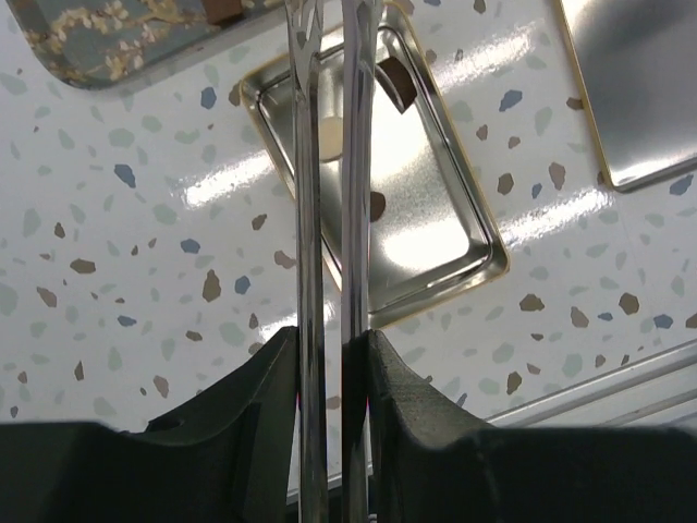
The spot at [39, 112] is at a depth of 0.322 m.
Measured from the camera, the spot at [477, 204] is 0.322 m away.
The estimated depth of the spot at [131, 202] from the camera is 0.333 m.
